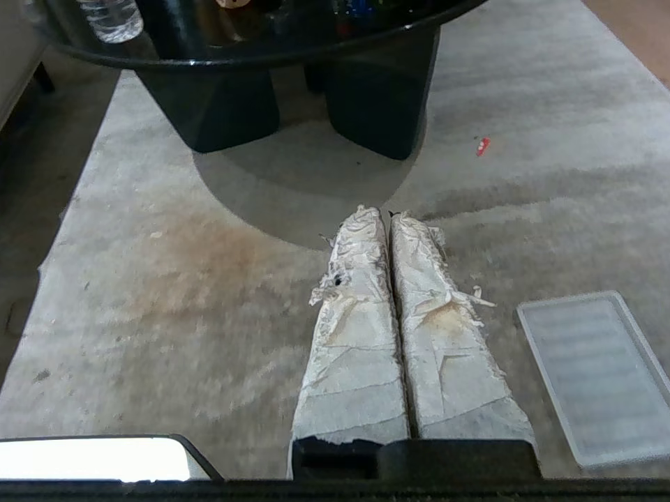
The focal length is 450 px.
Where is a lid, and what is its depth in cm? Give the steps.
Position in the image: (604, 377)
Endpoints: (577, 295), (643, 462)
Apparent size = √((643 - 577)² + (462 - 295)²) = 180 px
Actual size ≈ 27.4 cm
Distance from the camera = focal length · actual size / apparent size = 450 · 27.4 / 180 = 68.5 cm
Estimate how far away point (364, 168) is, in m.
1.055
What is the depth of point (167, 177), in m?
1.103
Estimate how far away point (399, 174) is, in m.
1.031
